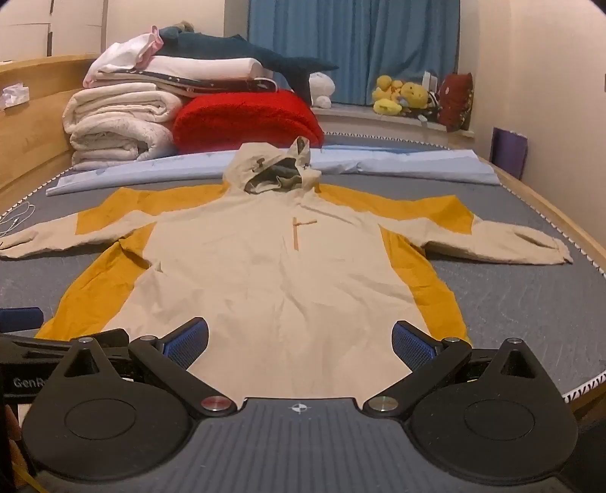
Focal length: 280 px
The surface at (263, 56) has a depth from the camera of 102.4 cm.
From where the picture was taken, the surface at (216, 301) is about 34.9 cm away.
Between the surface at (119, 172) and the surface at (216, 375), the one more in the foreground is the surface at (216, 375).
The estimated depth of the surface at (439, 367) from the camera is 7.0 cm.
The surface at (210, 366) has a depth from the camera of 26.9 cm.
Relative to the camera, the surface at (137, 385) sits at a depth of 5.6 cm.
